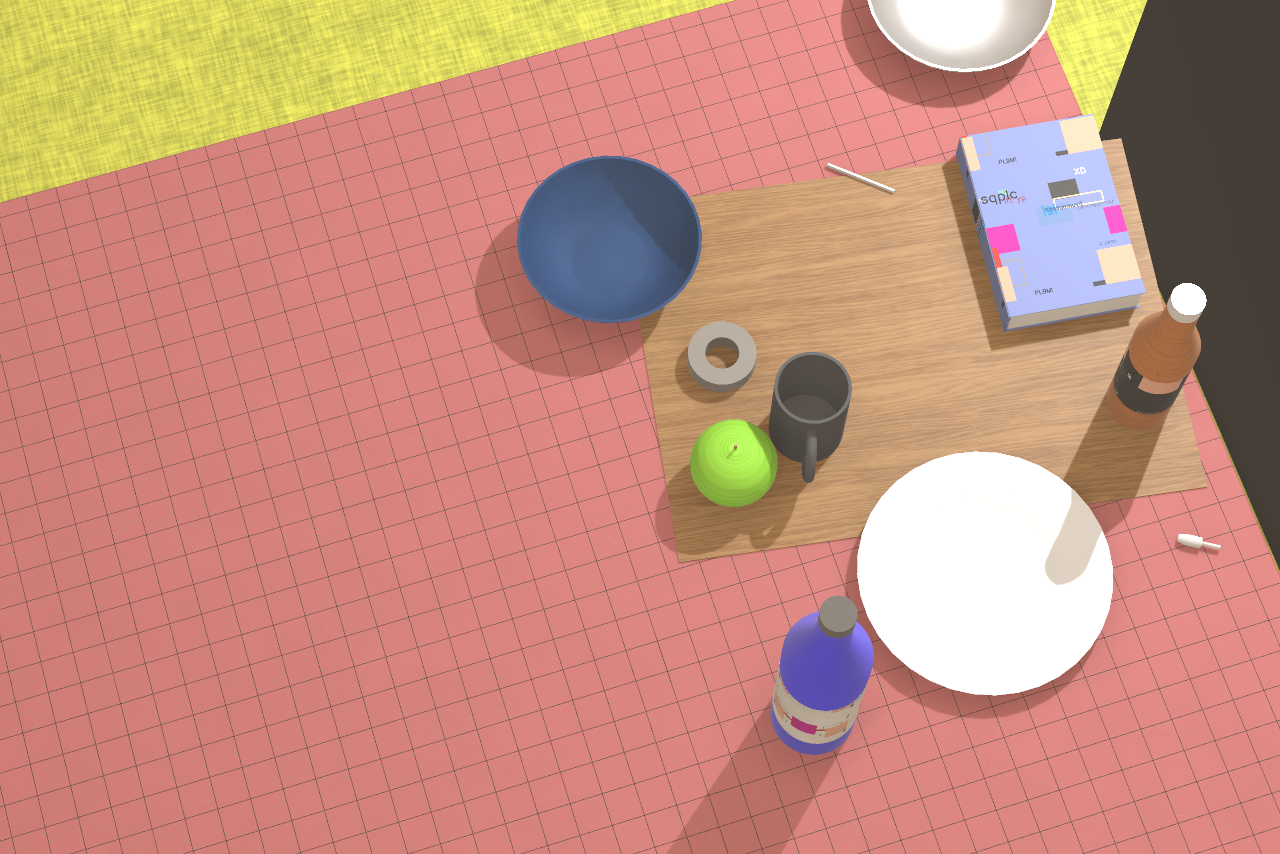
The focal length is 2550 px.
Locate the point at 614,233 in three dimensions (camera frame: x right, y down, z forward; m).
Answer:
(-0.024, -0.186, 2.447)

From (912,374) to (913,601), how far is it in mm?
225

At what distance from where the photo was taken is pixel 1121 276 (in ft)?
7.869

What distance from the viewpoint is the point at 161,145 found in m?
3.168

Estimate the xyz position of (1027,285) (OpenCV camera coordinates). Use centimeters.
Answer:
(36.4, -13.3, 239.5)

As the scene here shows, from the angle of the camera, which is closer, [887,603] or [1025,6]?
[887,603]

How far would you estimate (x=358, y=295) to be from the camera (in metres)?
2.428

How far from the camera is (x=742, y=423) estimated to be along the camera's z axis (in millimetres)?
2313

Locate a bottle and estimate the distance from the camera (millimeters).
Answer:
(821, 678), 2076 millimeters

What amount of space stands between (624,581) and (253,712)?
13.92 inches

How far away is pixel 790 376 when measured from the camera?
2331 millimetres

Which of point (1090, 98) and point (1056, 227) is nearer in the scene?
point (1056, 227)

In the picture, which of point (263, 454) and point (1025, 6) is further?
point (1025, 6)

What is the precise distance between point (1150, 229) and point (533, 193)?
97.5 centimetres

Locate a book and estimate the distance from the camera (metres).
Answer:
(1049, 222), 2.419 metres

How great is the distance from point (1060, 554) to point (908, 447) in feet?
0.563

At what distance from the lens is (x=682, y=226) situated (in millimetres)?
2420

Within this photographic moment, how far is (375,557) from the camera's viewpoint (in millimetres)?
2332

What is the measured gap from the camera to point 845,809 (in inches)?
88.54
